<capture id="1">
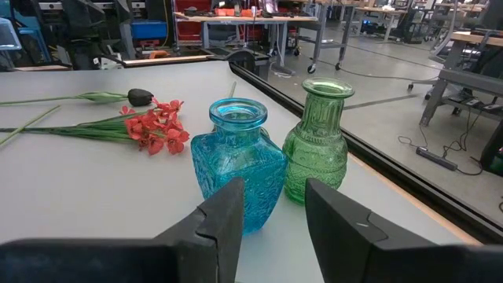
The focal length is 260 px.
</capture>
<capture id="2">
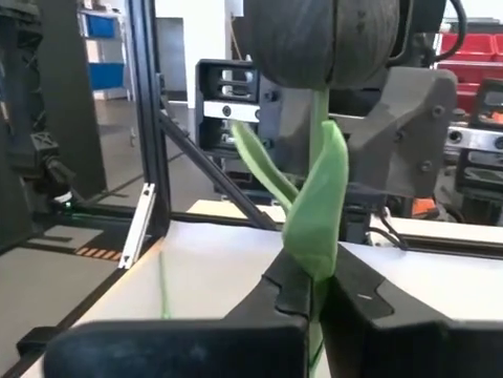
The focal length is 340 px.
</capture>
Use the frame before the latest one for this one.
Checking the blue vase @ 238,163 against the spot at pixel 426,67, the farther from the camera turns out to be the spot at pixel 426,67.
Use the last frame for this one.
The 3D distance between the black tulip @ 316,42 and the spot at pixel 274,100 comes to 0.08 m.
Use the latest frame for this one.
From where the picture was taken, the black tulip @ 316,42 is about 0.08 m away.
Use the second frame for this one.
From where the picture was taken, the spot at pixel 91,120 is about 2.87 m away.
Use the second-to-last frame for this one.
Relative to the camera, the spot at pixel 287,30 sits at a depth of 4.19 m.
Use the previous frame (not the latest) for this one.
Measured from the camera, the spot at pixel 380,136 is 2.39 m away.
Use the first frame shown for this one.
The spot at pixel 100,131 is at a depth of 0.39 m.
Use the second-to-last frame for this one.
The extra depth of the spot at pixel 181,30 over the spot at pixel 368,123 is 1.36 m.
